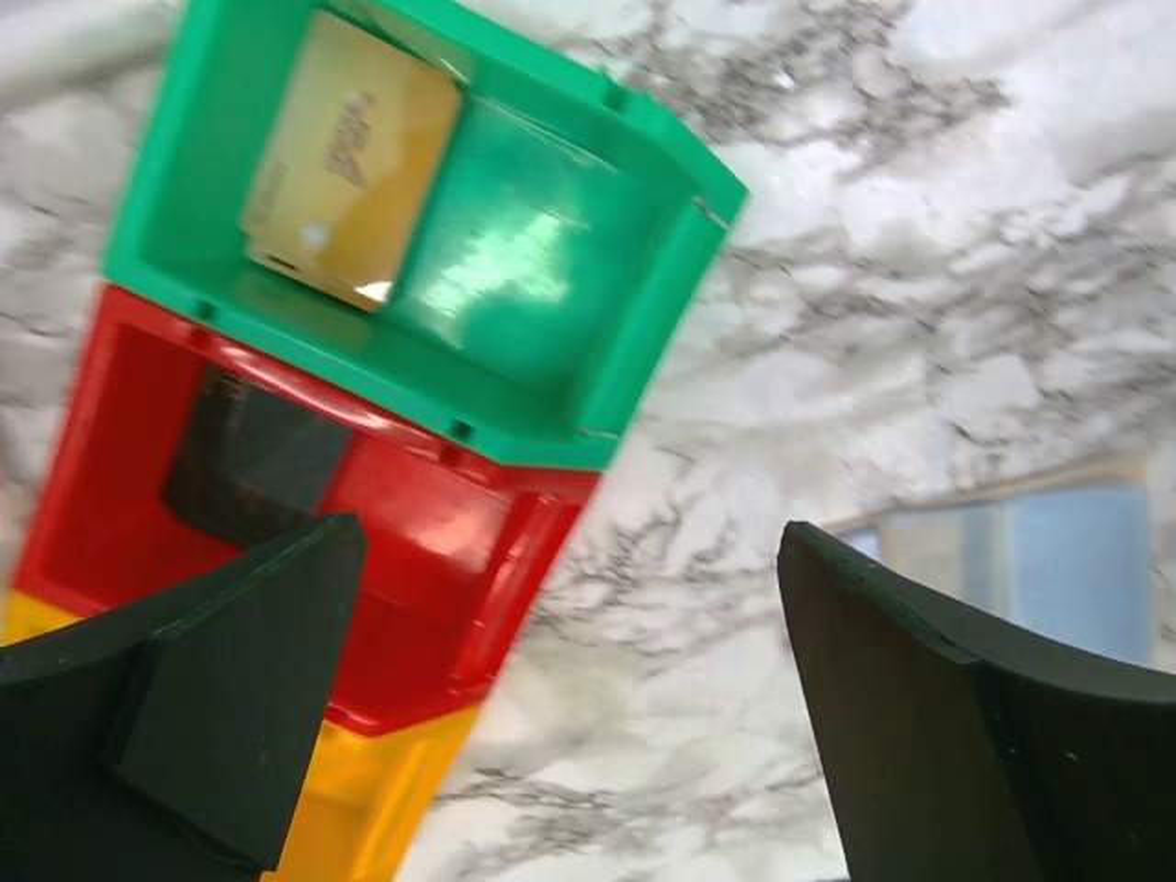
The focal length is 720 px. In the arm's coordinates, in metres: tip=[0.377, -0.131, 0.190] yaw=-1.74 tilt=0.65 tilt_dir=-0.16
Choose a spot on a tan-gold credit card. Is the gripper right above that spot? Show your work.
Tan-gold credit card: pixel (357, 146)
Going straight down, the gripper lands at: (579, 425)
Error right in the picture ≈ -0.083 m
Error up in the picture ≈ 0.102 m
Picture right, in the arm's axes = (cos(yaw), sin(yaw)) = (cos(-1.74), sin(-1.74)) = (-0.168, -0.986)
Picture up, in the arm's axes = (-sin(yaw), cos(yaw)) = (0.986, -0.168)
Move = error right × picture right + error up × picture up = -0.083 × (-0.168, -0.986) + 0.102 × (0.986, -0.168) = (0.115, 0.065) m
New position = tip + move = (0.377, -0.131) + (0.115, 0.065) = (0.492, -0.066) m
Distance to move = √(0.115² + 0.065²) = 0.132 m
Lined up (within 0.02 m)? 0.132 ≥ 0.02, so no
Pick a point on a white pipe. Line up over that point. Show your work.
White pipe: pixel (56, 41)
Going straight down, the gripper lands at: (579, 425)
Error right in the picture ≈ -0.187 m
Error up in the picture ≈ 0.137 m
Picture right, in the arm's axes = (cos(yaw), sin(yaw)) = (cos(-1.74), sin(-1.74)) = (-0.168, -0.986)
Picture up, in the arm's axes = (-sin(yaw), cos(yaw)) = (0.986, -0.168)
Move = error right × picture right + error up × picture up = -0.187 × (-0.168, -0.986) + 0.137 × (0.986, -0.168) = (0.166, 0.161) m
New position = tip + move = (0.377, -0.131) + (0.166, 0.161) = (0.543, 0.030) m
Distance to move = √(0.166² + 0.161²) = 0.231 m
Lined up before the move (within 0.02 m)? 0.231 ≥ 0.02, so no
